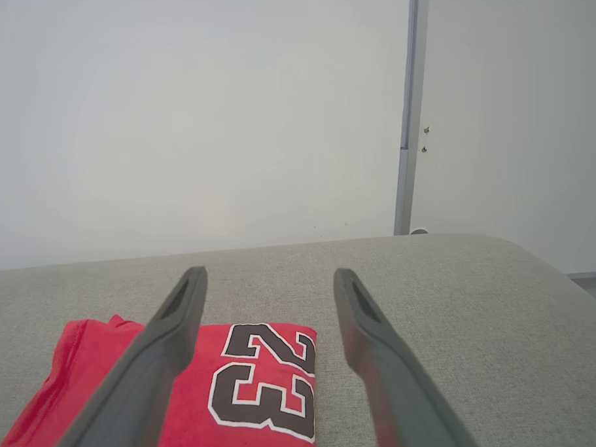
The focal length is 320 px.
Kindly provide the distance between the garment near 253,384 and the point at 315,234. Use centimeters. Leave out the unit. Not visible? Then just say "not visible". 48.0
